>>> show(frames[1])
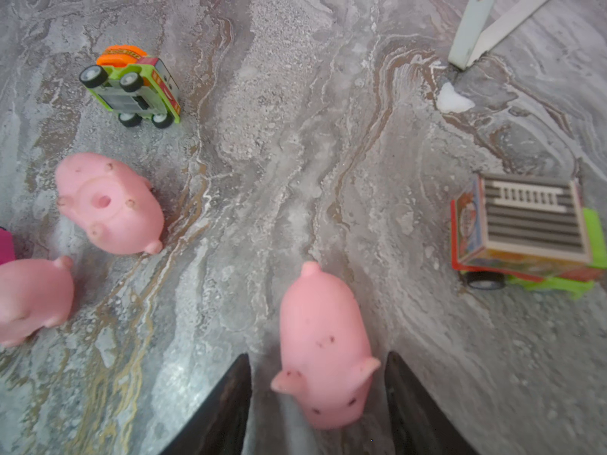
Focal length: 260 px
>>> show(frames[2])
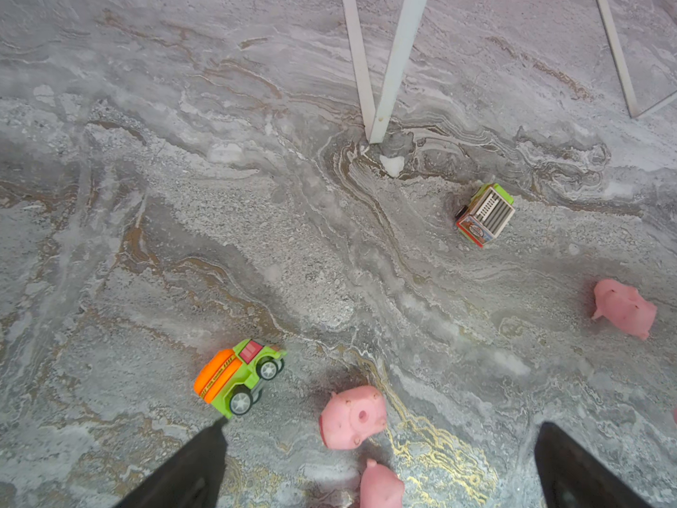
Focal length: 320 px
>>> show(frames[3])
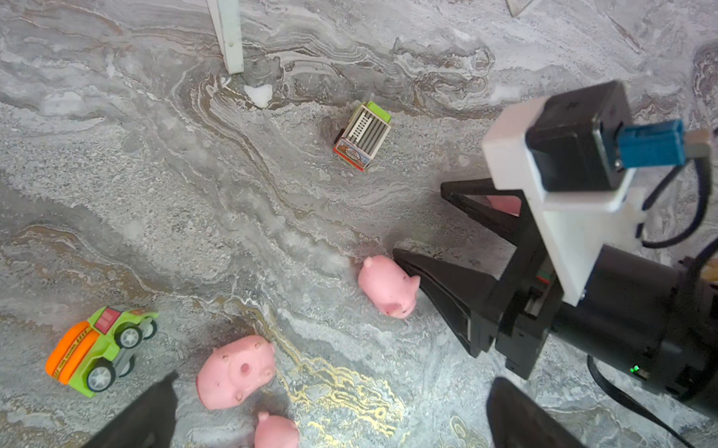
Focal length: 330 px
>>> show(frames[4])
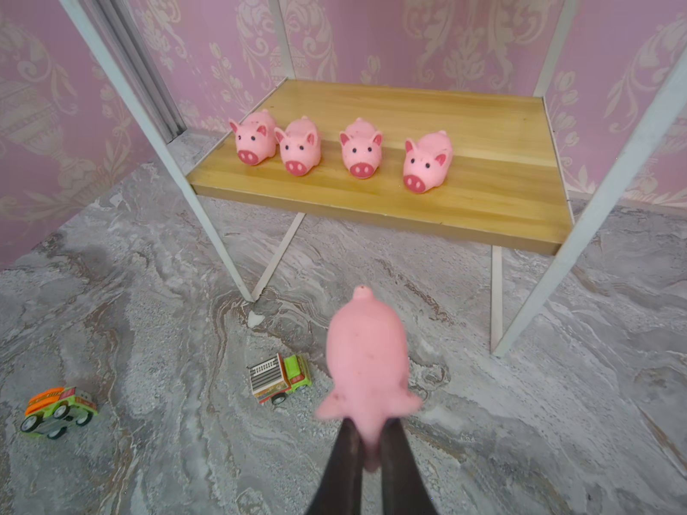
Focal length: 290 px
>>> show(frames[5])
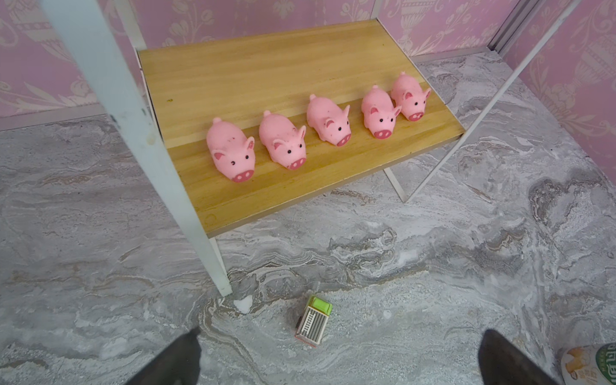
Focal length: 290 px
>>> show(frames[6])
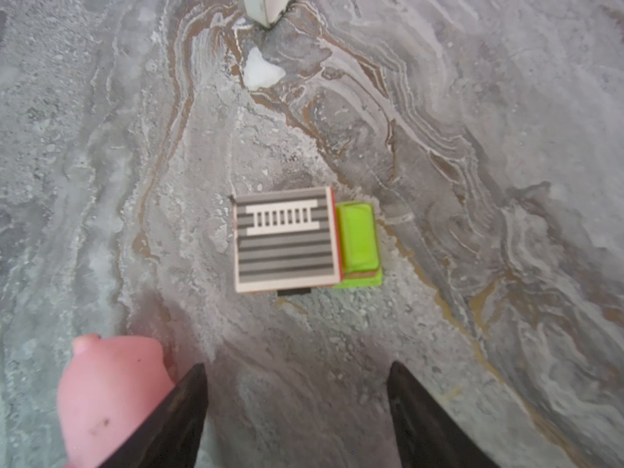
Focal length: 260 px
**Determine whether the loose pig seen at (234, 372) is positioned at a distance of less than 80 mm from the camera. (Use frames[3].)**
No.

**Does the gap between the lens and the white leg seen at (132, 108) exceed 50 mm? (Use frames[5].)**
Yes.

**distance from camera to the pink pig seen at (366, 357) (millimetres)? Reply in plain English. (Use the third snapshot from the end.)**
Close to 85 mm.

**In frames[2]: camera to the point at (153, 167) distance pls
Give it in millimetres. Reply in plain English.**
Somewhere near 251 mm.

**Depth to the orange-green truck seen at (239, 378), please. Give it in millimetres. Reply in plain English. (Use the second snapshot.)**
Estimated at 203 mm.

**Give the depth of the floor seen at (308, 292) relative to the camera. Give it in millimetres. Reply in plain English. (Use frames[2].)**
Maybe 242 mm.

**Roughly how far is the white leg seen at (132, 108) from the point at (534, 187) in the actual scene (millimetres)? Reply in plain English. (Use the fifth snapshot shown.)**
I get 620 mm.

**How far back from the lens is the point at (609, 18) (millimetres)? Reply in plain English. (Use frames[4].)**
It's 297 mm away.

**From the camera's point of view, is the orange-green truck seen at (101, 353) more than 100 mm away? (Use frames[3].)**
Yes.

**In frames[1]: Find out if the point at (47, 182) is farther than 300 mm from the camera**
No.

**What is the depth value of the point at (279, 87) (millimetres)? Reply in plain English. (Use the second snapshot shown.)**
Close to 271 mm.

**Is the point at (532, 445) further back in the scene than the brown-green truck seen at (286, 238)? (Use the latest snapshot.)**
Yes.

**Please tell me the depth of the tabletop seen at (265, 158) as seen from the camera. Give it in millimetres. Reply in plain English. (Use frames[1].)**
About 142 mm.

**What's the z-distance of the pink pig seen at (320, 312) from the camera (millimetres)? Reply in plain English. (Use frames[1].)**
It's about 87 mm away.

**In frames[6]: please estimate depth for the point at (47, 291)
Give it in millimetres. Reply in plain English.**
The point at (47, 291) sits about 103 mm away.

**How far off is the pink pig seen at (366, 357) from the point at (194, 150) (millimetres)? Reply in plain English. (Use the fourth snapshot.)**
They're about 637 mm apart.

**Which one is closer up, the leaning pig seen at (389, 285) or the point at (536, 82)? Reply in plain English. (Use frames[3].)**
Looks like the leaning pig seen at (389, 285).

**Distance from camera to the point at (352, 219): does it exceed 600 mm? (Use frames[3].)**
No.

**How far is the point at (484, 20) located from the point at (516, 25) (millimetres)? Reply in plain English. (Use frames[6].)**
It's about 15 mm.

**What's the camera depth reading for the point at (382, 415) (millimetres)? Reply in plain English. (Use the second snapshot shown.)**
Its depth is about 207 mm.

